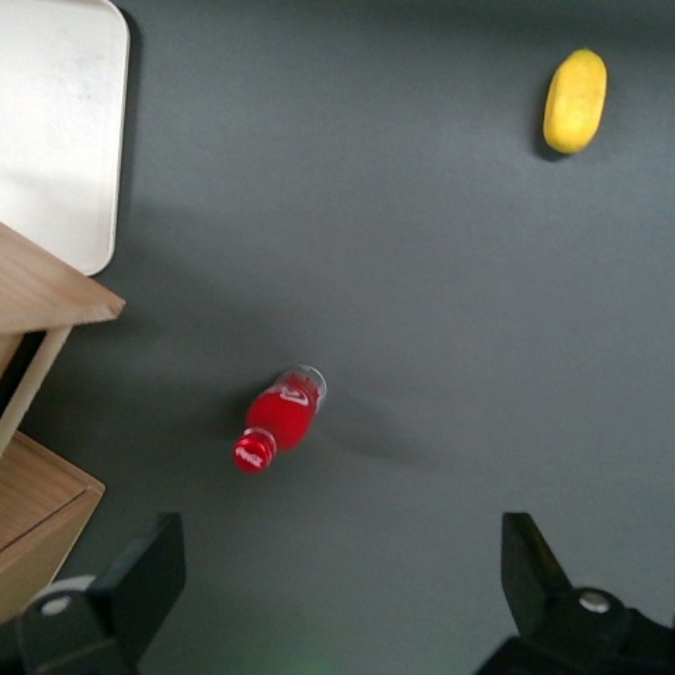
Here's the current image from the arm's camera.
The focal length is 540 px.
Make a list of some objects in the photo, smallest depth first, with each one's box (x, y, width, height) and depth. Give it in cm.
red Coca-Cola bottle: [233, 366, 93, 106]; 45.4 cm
yellow mango: [543, 49, 65, 106]; 47.1 cm

